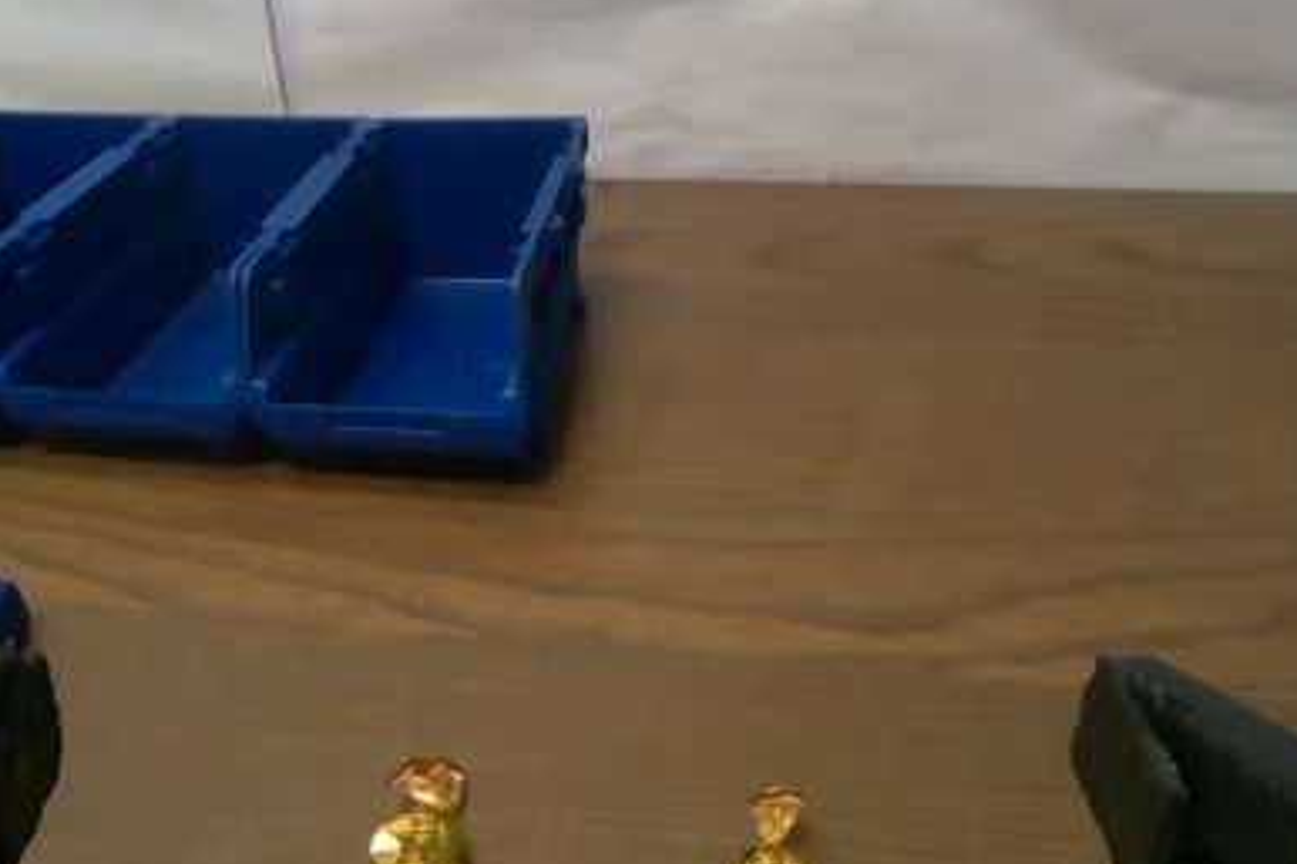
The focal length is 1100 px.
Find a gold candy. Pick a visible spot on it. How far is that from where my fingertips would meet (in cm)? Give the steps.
Where the fingertips would meet: at (582, 658), depth ≈ 9.9 cm
Gold candy: at (418, 848), depth ≈ 26.0 cm
Ahead = object depth - fingertip depth = 26.0 - 9.9 = 16.1 cm
Right of the fingertips ≈ -3.8 cm
Down from the fingertips ≈ 9.5 cm
Distance = √(ahead² + right² + down²) = √(16.1² + (-3.8)² + 9.5²) = 19.1 cm
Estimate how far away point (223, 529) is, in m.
0.376
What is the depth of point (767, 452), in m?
0.401
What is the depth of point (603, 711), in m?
0.305
